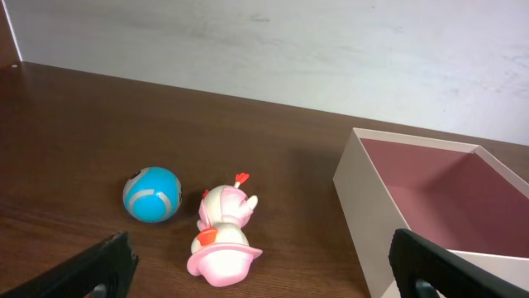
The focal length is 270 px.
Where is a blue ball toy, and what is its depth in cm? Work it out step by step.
Pixel: (153, 187)
Edge pixels: (123, 194), (180, 194)
Apparent size = 180 − 123 = 57 px
True size ≈ 5.5 cm
Depth = focal length × true size ÷ apparent size = 270 × 5.5 ÷ 57 = 26.1 cm
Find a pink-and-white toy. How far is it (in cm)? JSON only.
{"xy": [223, 256], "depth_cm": 22.8}
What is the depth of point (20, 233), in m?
0.26
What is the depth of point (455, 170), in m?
0.40
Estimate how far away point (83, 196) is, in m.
0.31
